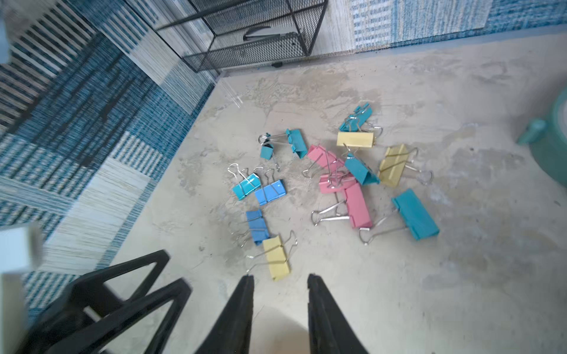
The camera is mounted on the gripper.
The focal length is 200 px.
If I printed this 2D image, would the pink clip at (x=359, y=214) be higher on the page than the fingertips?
Yes.
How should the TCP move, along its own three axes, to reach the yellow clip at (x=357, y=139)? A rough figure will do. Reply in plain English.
To get to the yellow clip at (x=357, y=139): 0.11 metres right, 0.00 metres up and 0.22 metres forward.
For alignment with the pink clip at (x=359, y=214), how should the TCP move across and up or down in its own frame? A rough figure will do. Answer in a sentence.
To line the gripper up with the pink clip at (x=359, y=214) in its own frame, it should move 0.10 metres right and 0.07 metres down.
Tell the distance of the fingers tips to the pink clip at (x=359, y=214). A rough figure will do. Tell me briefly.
0.19 metres in a straight line.
